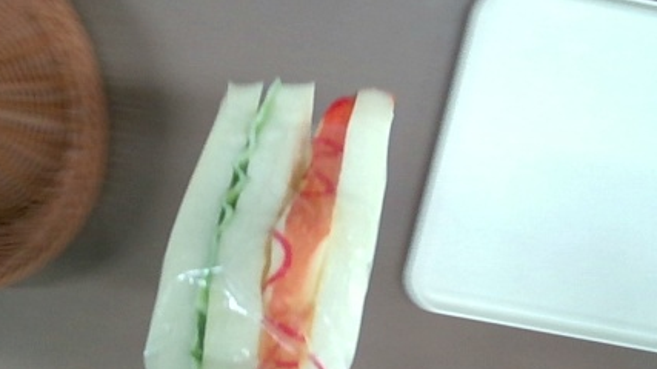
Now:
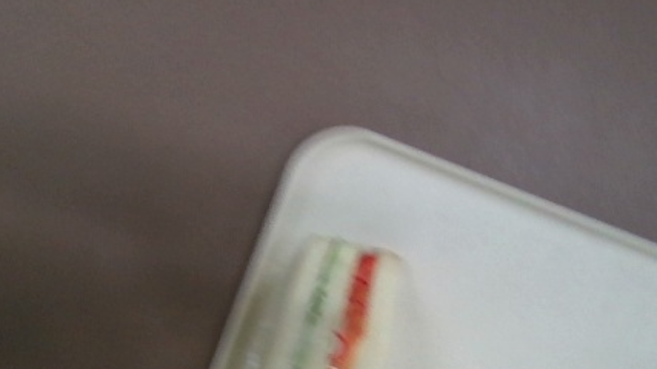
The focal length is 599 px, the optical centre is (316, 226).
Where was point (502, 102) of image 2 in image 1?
out of view
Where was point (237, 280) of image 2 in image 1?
[439, 107]
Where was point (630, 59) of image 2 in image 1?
out of view
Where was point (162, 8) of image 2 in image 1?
out of view
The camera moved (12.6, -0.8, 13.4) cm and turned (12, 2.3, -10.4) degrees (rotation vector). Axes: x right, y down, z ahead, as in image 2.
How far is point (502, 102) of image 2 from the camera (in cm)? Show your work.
Same point in image 1: out of view, so can't triangulate
Depth ≈ 31.3 cm
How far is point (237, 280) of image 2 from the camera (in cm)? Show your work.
Same point in image 1: (439, 107)
Lens distortion: small
Corrected for the turn = (439, 107) rotated by (-12, -2.3, 10.4) degrees = (420, 255)
Parallax in x = 420 - 237 = 183 px
Pixels from centre = 420 - 316 = 104 px
Depth = (focal length · move right - pixels from centre · move ahead) / parallax = (599 · 12.6 - 104 · 13.4) / 183 = (7547.4 - 1393.6) / 183 = 6153.8 / 183 = 33.6 cm
